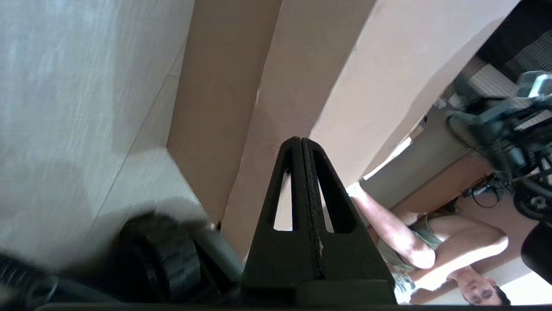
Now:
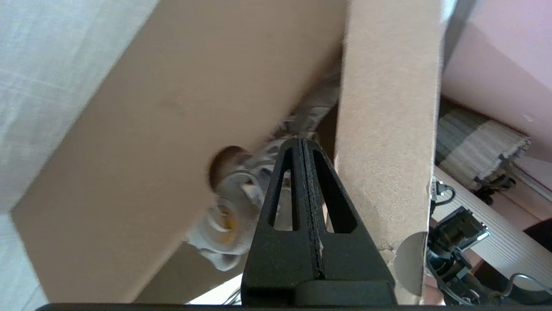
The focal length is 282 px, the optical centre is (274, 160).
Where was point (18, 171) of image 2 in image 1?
[85, 38]
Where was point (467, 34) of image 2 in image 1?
out of view
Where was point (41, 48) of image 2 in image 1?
out of view
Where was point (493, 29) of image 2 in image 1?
out of view
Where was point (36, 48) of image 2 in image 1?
out of view
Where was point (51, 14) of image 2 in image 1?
out of view
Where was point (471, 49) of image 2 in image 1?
out of view
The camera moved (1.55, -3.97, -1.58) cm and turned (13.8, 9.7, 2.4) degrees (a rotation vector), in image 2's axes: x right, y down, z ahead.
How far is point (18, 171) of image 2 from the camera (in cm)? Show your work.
In image 1: (85, 38)
Lens distortion: small
Without the rotation = (85, 38) rotated by (-13.8, -9.7, -2.4) degrees = (20, 111)
Shift in y = 111 - 171 = -60 px
Pixels from centre = 111 - 160 = -49 px
Depth = (focal length · move down - pixels from centre · move ahead) / shift = (282 · (-3.97) - (-49) · (-1.58)) / (-60) = (-1119.54 - 77.42) / (-60) = -1196.96 / (-60) = 19.9 cm
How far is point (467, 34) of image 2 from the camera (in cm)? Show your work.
In image 1: out of view, so can't triangulate
Depth ≈ 69.0 cm
